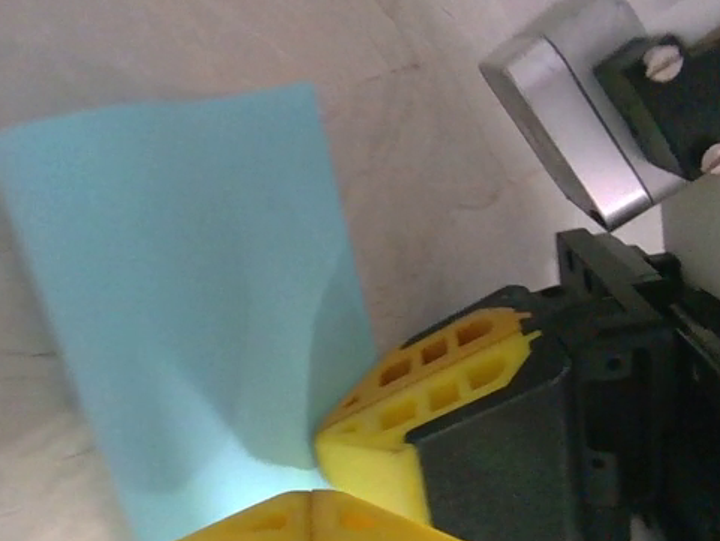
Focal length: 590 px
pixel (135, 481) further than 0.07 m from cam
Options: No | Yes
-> Yes
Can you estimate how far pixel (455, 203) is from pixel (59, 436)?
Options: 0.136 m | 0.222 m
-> 0.136 m
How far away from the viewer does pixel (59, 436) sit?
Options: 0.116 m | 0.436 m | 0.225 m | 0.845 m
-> 0.116 m
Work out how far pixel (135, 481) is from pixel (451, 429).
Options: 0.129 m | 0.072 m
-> 0.072 m
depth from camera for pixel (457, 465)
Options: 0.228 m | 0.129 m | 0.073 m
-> 0.129 m
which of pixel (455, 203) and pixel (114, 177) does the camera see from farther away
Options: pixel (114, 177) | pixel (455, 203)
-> pixel (455, 203)
